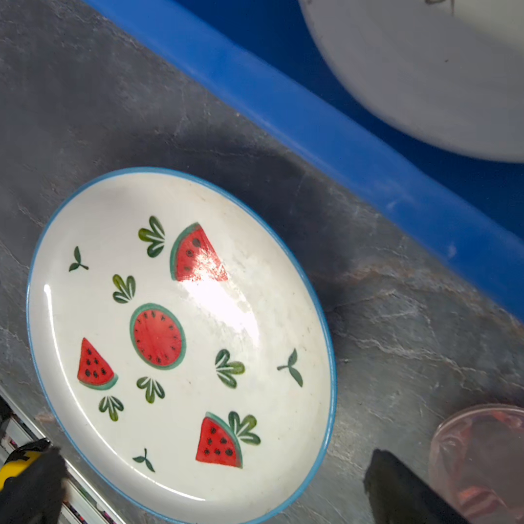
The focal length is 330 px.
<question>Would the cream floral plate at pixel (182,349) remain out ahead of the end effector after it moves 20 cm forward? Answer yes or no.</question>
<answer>No</answer>
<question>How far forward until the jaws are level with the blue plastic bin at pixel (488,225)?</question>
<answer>0.7 cm forward.</answer>
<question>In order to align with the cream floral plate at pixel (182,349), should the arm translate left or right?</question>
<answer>Left for the cream floral plate at pixel (182,349).</answer>
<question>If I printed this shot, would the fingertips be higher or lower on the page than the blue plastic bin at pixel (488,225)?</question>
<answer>The fingertips are lower in the shot.</answer>
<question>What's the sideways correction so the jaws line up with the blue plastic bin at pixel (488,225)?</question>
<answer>Best guess: 6.0 cm to the right.</answer>
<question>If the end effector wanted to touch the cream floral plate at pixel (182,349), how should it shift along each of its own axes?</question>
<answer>It's 1.7 cm to the left, 3.4 cm down and 9.7 cm forward.</answer>
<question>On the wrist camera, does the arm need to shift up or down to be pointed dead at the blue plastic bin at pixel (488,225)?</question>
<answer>Up, toward the blue plastic bin at pixel (488,225).</answer>
